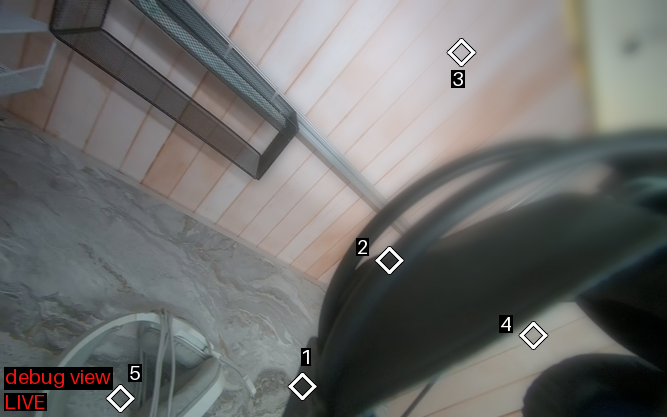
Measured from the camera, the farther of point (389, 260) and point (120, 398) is point (120, 398).
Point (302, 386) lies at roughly 70 millimetres from the camera.
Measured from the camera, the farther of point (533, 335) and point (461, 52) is point (533, 335).
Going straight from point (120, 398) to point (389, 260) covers 485 millimetres.
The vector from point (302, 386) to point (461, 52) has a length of 703 millimetres.
